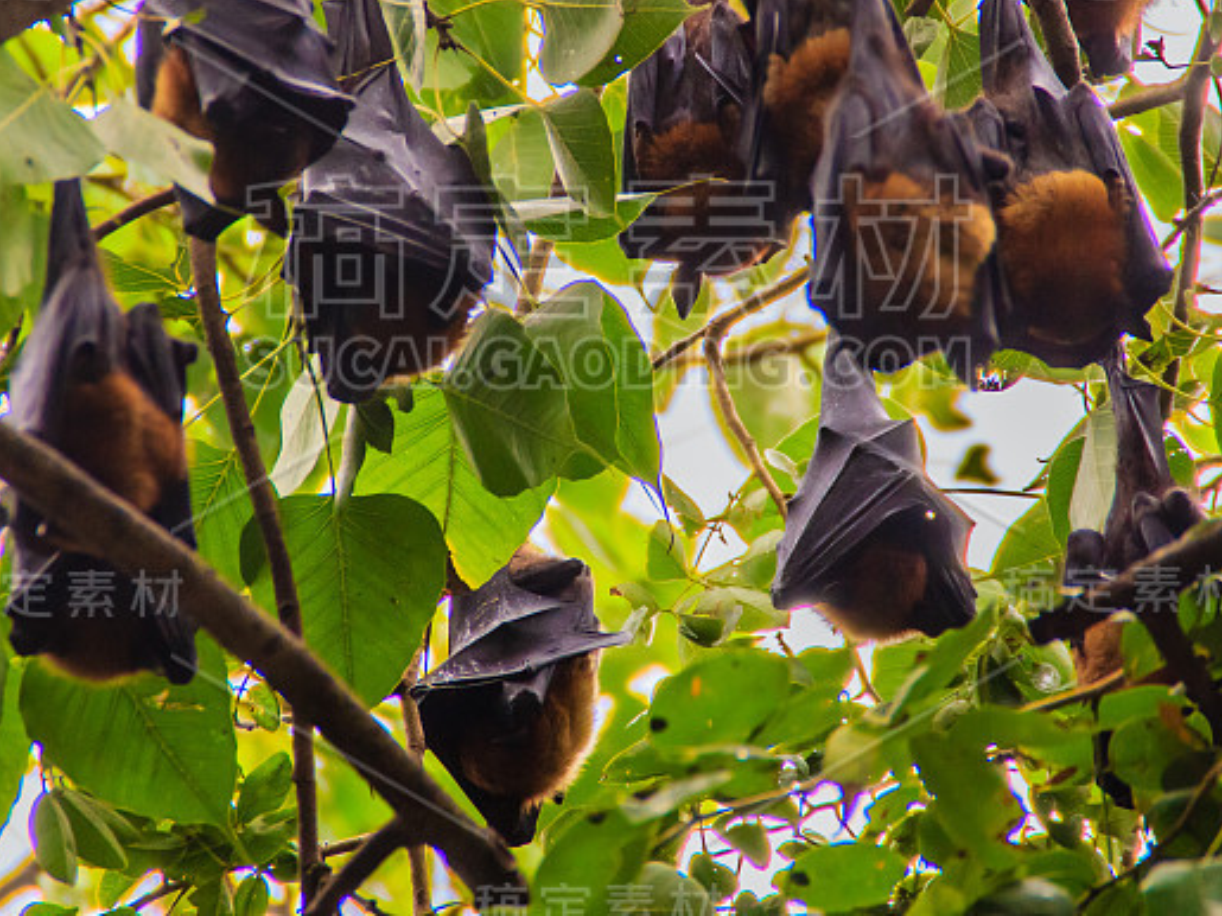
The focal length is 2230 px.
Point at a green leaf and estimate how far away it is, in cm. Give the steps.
Pixel: (364, 582)
Endpoints: (352, 497), (383, 698)
Size in pixels = √((383 - 352)² + (698 - 497)²) = 203 px
Real size ≈ 12.2 cm
Distance = focal length · real size / size in pixels = 2230 · 12.2 / 203 = 134.0 cm
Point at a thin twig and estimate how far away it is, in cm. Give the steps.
Pixel: (266, 535)
Endpoints: (205, 240), (304, 905)
Size in pixels = √((304 - 205)² + (905 - 240)²) = 672 px
Real size ≈ 37.6 cm
Distance = focal length · real size / size in pixels = 2230 · 37.6 / 672 = 124.8 cm
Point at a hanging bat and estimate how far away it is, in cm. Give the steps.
Pixel: (117, 444)
Endpoints: (74, 179), (107, 677)
Size in pixels = √((107 - 74)² + (677 - 179)²) = 499 px
Real size ≈ 23.3 cm
Distance = focal length · real size / size in pixels = 2230 · 23.3 / 499 = 104.1 cm
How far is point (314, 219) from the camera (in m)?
1.180
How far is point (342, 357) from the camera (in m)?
1.187
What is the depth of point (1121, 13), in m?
1.538
